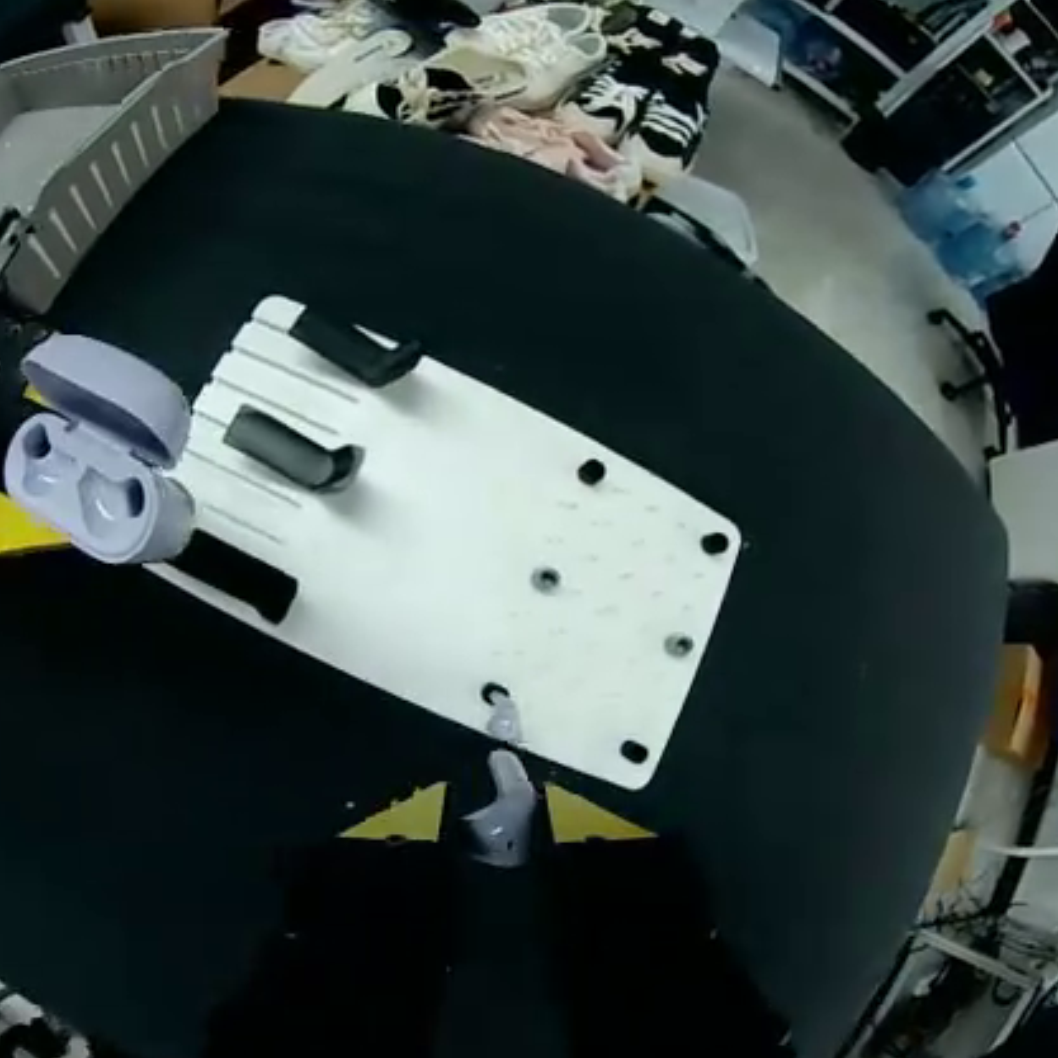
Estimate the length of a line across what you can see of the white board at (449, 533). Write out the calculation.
Real size ≈ 15.7 cm
Opposite edges: (377, 687), (512, 402)
Size in the image = √((512 - 377)² + (687 - 402)²) = 315 px
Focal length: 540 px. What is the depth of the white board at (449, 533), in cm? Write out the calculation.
Distance = focal length × real size / size in the image = 540 × 15.7 / 315 = 26.9 cm
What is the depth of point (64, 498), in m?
0.087
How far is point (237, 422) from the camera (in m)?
0.212
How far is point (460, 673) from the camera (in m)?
0.251
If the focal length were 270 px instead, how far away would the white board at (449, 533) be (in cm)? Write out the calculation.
Distance = focal length × real size / size in the image = 270 × 15.7 / 315 = 13.5 cm
